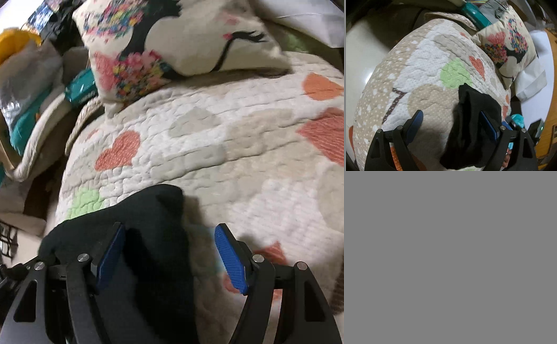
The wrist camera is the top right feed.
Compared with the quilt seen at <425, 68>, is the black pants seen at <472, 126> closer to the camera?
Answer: Yes
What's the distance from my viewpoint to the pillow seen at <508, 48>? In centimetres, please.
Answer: 26.1 centimetres
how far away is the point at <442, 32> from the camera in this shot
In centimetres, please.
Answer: 18.9 centimetres
